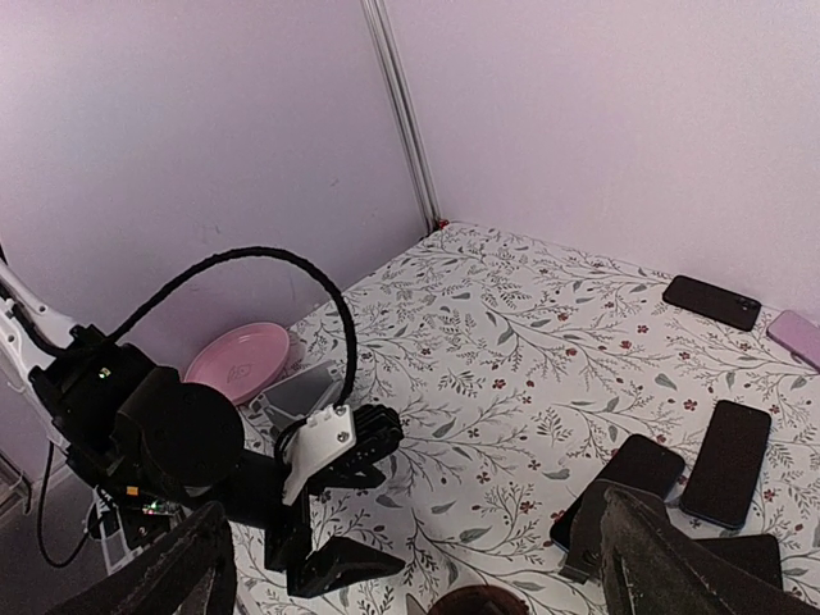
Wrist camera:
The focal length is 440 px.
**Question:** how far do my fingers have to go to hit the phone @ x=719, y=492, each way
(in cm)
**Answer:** 28.9 cm to the right, 20.6 cm down and 14.5 cm forward

